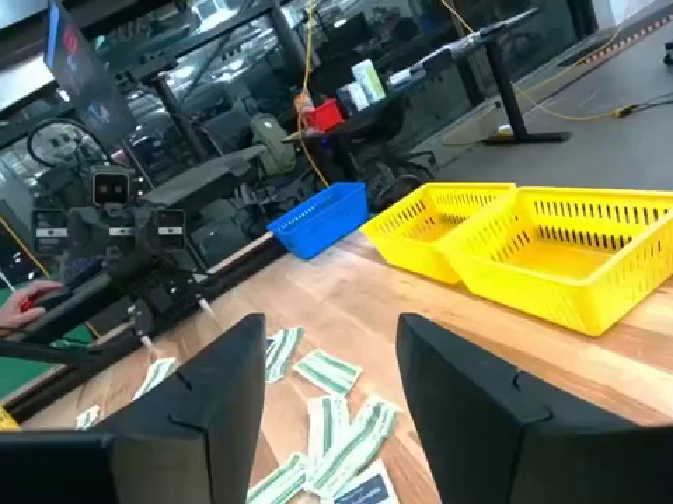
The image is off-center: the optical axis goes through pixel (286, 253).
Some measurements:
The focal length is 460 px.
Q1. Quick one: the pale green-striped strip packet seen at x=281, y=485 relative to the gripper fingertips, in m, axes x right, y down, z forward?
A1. -0.020, 0.150, 0.217

